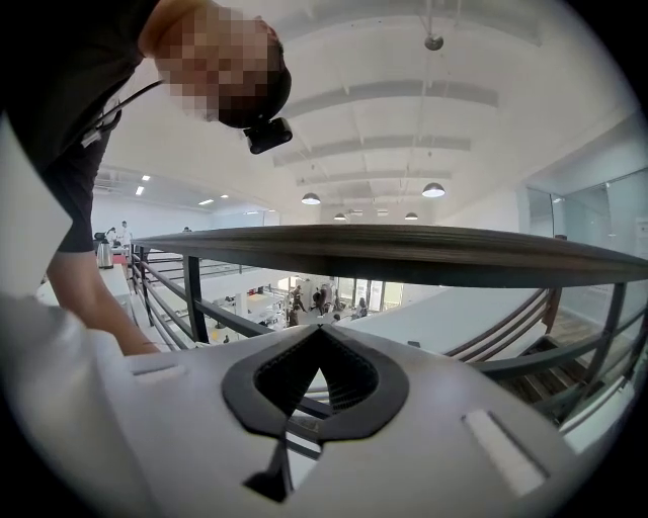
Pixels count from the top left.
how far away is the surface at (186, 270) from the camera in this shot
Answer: 1.1 feet
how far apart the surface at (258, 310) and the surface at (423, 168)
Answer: 17.0 feet
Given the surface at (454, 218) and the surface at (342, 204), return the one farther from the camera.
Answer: The surface at (342, 204)
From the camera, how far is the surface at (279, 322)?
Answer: 14.2 feet
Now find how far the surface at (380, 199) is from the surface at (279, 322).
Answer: 16.6 feet
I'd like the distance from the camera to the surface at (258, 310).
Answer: 11.5 feet
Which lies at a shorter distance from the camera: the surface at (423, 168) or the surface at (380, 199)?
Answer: The surface at (423, 168)
